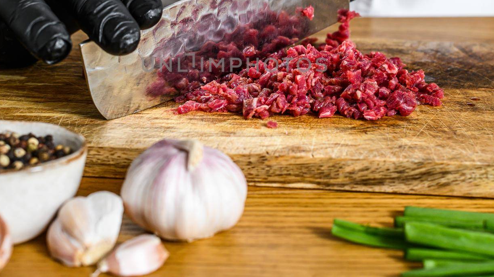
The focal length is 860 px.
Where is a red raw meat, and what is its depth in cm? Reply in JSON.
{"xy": [316, 83], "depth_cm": 48.6}
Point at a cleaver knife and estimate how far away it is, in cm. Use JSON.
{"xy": [221, 31], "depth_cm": 50.7}
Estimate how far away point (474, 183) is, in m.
0.411
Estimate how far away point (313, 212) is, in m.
0.399
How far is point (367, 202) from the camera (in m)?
0.409
